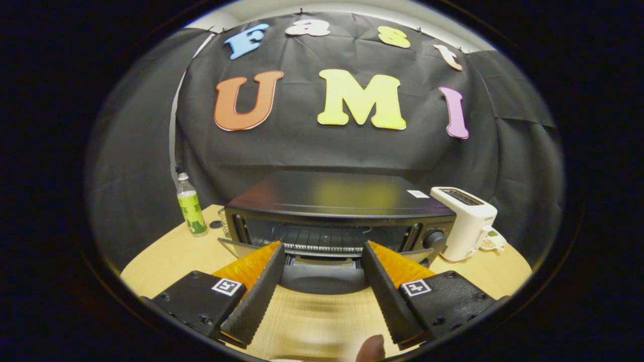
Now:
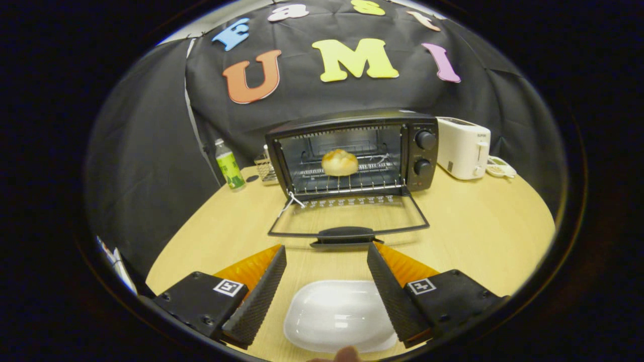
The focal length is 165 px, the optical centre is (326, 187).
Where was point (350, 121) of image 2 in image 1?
[347, 217]
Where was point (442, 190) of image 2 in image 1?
hidden
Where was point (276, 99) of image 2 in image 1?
[262, 134]
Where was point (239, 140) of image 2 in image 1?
[212, 172]
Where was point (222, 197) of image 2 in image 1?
[180, 240]
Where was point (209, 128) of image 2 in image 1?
[186, 147]
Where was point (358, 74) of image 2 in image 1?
[361, 120]
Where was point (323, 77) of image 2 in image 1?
[320, 118]
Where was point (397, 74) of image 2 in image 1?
[404, 126]
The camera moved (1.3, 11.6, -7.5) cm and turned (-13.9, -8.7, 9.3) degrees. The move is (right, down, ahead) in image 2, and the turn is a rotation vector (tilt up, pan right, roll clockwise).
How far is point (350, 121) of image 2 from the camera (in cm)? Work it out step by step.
Match in image 1: (347, 217)
Lens distortion: too large to triangulate
Depth ~ 25.5 cm
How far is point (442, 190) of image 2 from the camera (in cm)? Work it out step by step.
Match in image 1: hidden, so can't triangulate
Depth ~ 33.0 cm
